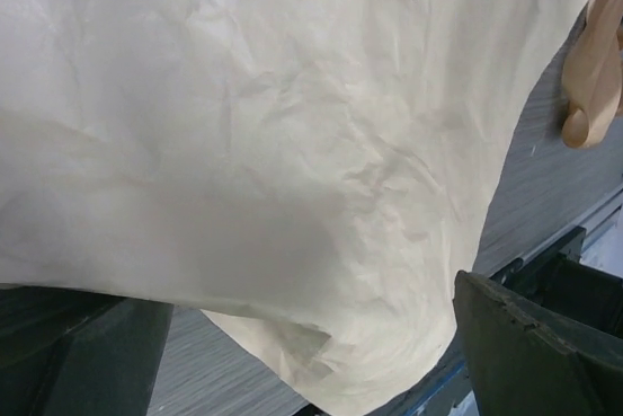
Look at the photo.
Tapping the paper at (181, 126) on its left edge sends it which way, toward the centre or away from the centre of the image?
toward the centre

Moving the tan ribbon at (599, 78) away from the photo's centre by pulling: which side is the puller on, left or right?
right

